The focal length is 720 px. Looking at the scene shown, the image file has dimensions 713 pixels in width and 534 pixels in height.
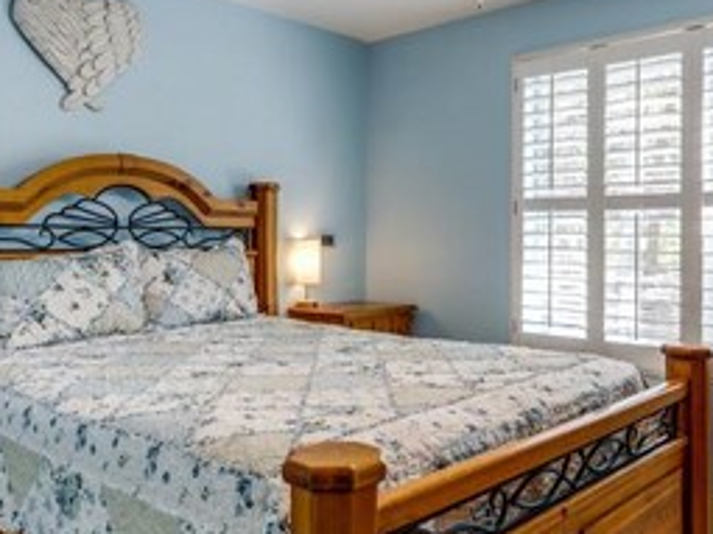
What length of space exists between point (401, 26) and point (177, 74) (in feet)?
5.03

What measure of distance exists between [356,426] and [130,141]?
8.62ft

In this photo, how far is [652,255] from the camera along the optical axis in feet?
11.8

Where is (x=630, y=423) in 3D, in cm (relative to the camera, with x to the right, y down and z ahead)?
(84, 47, 217)

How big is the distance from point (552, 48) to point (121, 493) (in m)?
3.27

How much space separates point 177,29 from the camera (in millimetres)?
4029

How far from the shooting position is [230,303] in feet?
12.3

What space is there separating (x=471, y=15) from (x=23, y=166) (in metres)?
2.67

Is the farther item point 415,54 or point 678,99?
point 415,54

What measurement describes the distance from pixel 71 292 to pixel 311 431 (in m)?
1.84

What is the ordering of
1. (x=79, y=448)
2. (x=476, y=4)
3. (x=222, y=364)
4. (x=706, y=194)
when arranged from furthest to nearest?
(x=476, y=4) → (x=706, y=194) → (x=222, y=364) → (x=79, y=448)

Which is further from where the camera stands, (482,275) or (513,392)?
(482,275)

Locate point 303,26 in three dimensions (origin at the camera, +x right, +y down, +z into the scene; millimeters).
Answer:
(-328, -1569, 4692)

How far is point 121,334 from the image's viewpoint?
3278 mm

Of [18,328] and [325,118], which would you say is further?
[325,118]

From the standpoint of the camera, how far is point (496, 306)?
435 cm

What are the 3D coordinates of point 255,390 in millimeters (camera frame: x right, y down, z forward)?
(-294, 367, 2214)

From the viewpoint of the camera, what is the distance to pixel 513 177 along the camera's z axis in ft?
13.8

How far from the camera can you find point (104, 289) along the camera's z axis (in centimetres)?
329

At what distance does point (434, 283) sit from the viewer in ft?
15.4

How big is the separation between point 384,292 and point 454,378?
8.98 ft

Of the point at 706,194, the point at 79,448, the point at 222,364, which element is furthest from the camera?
the point at 706,194

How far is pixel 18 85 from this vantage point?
346 cm
